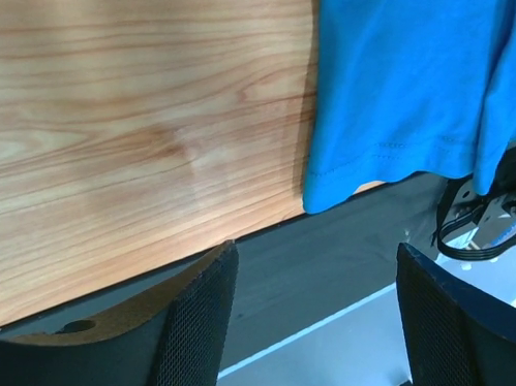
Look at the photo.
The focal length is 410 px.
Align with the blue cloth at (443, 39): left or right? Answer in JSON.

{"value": "right"}

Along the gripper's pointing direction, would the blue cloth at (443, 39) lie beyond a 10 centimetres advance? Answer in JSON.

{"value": false}

